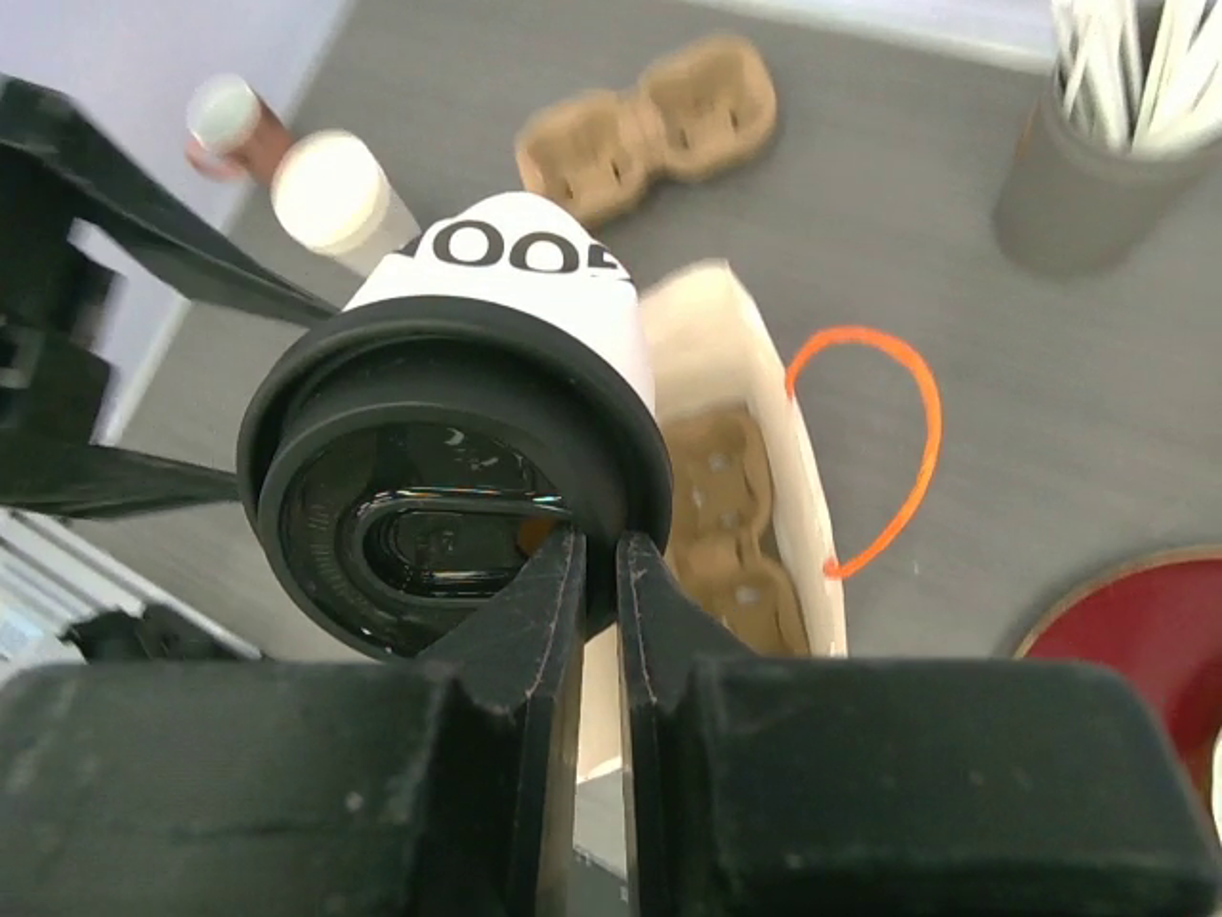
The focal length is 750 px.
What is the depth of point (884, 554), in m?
0.543
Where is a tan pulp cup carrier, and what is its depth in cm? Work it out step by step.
Position in the image: (697, 115)
Edges: (526, 187), (769, 80)
Apparent size = √((769 - 526)² + (187 - 80)²) = 266 px
Physical size ≈ 21.2 cm
Depth = focal length · physical size / apparent size = 750 · 21.2 / 266 = 59.8 cm
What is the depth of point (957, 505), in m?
0.538
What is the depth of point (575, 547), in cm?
12.9
